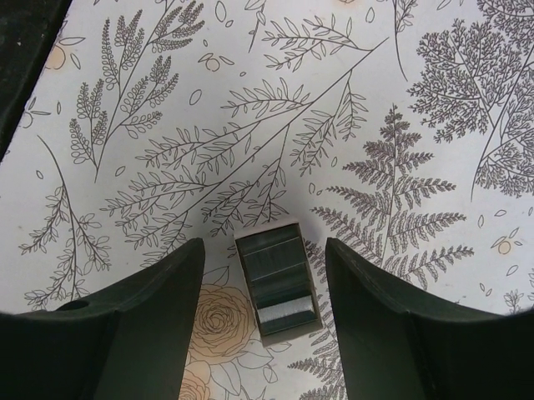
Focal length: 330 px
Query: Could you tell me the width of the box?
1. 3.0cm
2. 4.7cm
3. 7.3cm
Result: 1. 3.0cm
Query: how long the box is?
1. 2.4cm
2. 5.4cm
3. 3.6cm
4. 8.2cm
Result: 2. 5.4cm
